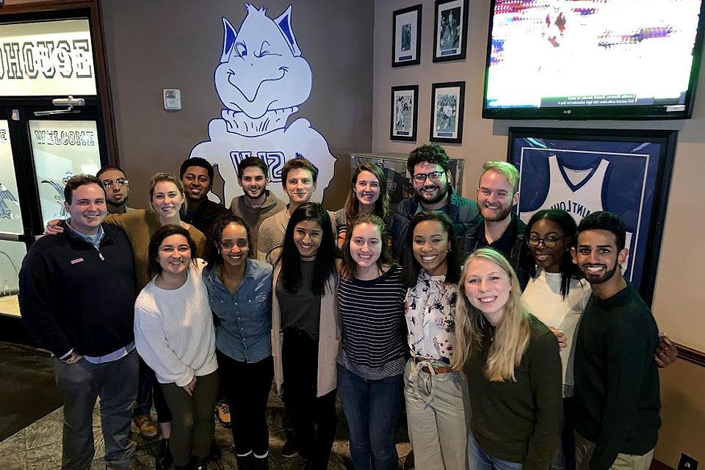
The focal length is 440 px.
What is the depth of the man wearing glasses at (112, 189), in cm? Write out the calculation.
Edge pixels: (108, 166), (124, 213)
Actual size ~ 29.2 cm
Size in pixels = sqrt((124 - 108)**2 + (213 - 166)**2) = 50 px
Depth = focal length * actual size / size in pixels = 440 * 29.2 / 50 = 257.0 cm
